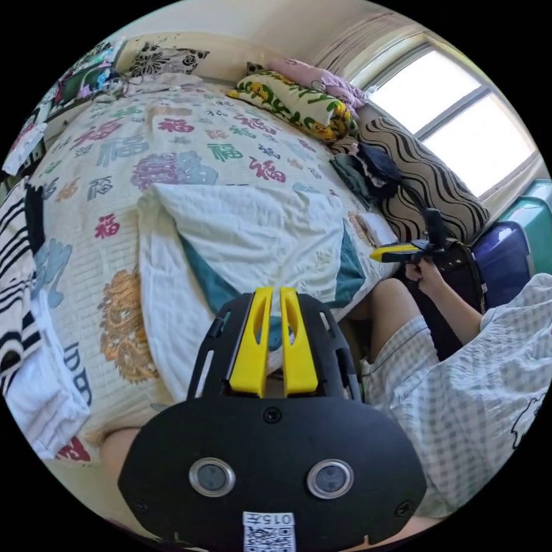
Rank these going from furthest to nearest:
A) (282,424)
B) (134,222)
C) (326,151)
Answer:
(326,151) > (134,222) > (282,424)

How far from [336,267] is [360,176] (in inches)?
34.09

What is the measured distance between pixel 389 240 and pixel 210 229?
94.5 cm

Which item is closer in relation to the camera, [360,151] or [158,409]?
[158,409]

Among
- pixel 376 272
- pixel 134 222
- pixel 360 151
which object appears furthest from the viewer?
pixel 360 151

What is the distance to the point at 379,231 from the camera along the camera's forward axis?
784 millimetres

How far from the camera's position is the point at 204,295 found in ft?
0.971

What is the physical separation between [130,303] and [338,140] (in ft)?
6.323

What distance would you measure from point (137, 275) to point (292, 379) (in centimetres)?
33.2

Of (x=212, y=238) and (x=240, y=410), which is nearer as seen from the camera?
(x=240, y=410)

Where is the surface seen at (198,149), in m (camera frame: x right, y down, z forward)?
(-0.268, -0.445, 0.453)

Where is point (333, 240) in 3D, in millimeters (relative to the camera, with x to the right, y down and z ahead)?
(201, -128, 562)

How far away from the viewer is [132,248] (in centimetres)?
26.2

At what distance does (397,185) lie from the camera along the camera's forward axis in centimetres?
94.7

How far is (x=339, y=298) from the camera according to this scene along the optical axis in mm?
470

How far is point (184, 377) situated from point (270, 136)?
1.097 m

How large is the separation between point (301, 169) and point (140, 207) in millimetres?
692

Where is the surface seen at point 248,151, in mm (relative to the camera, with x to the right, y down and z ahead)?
(-111, -502, 567)

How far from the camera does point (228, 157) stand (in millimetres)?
496

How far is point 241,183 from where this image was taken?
1.539 feet

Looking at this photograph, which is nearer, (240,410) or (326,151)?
(240,410)

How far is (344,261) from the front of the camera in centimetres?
54.2

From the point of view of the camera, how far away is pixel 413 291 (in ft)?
2.721
